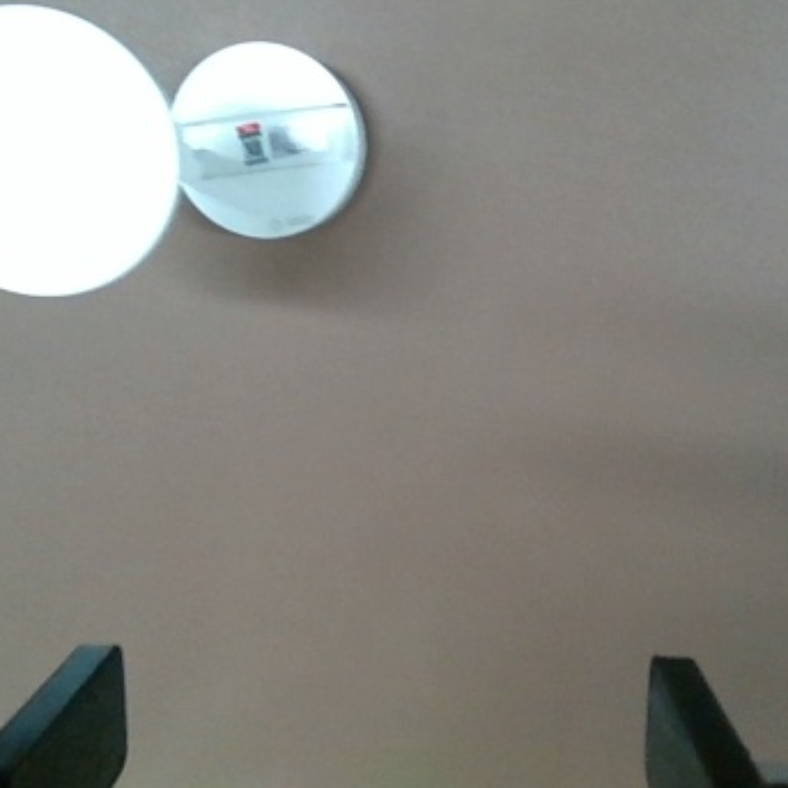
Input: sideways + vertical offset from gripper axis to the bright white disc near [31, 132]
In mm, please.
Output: Left 158 millimetres / up 142 millimetres
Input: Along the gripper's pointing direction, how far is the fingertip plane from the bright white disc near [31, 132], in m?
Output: ~0.210 metres
